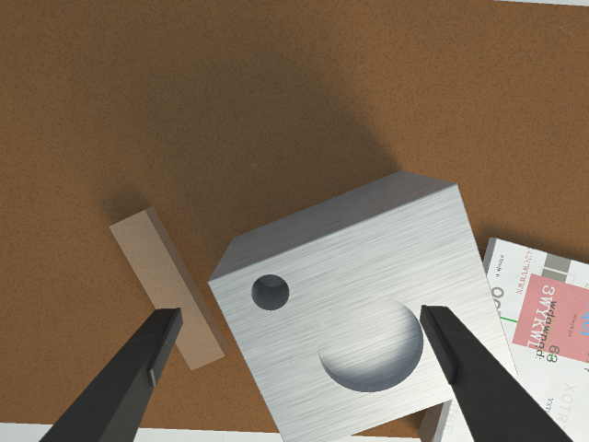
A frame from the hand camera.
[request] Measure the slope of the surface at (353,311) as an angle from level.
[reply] Around 0°.
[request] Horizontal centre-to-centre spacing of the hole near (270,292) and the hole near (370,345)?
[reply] Around 4.8 centimeters.
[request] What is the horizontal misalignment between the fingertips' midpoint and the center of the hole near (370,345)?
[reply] Around 4.4 centimeters.
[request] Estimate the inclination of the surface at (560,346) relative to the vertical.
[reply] Around 79°.
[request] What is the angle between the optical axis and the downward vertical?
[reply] Around 12°.
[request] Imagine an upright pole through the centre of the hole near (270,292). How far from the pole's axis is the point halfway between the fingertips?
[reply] Around 1.4 centimeters.
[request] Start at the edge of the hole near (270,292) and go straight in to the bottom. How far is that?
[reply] Around 2.6 centimeters.
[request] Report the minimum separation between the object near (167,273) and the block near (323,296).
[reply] Around 3.1 centimeters.
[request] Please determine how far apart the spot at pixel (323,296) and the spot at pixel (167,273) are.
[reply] Around 10.4 centimeters.
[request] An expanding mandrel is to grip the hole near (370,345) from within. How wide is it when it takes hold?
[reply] Around 4.4 centimeters.
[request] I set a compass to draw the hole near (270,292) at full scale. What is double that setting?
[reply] Around 1.6 centimeters.
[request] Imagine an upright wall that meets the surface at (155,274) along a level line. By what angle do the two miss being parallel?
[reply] Around 90°.
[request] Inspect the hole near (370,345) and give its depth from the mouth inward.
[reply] Around 0.6 centimeters.
